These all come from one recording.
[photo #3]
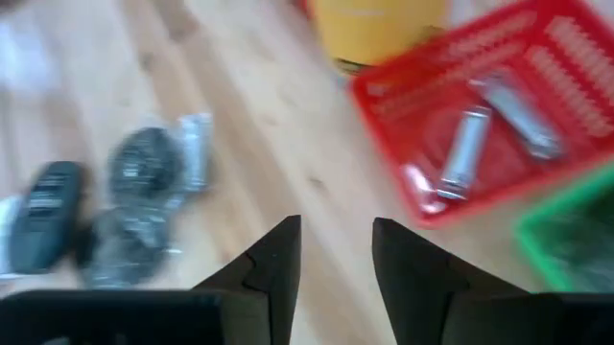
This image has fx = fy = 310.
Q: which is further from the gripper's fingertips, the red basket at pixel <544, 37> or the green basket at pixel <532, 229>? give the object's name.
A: The red basket.
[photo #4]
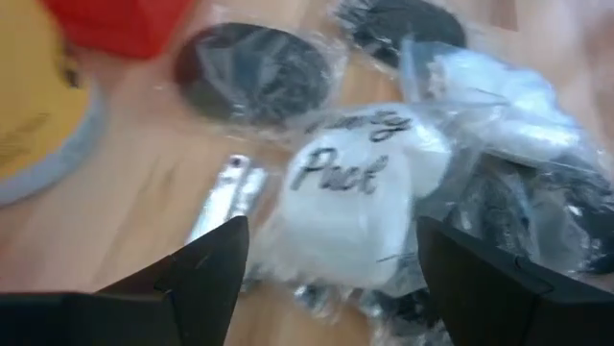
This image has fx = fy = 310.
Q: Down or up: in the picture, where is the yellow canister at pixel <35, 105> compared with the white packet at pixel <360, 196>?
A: Up.
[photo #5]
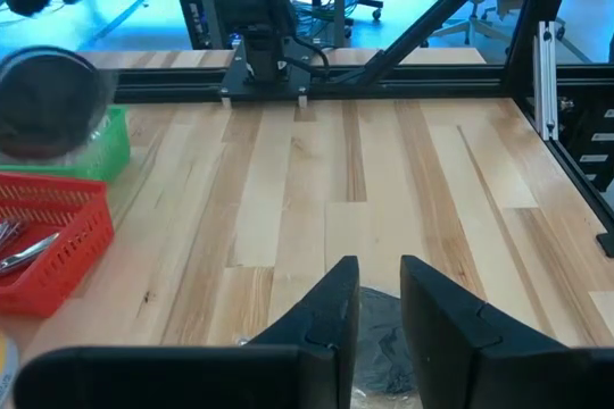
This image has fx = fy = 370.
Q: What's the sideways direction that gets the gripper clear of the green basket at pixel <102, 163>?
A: Right.
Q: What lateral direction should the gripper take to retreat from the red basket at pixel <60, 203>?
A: Right.
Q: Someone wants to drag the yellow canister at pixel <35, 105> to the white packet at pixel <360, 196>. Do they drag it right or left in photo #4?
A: Right.
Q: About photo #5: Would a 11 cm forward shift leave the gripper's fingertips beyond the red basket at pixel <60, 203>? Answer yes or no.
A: No.
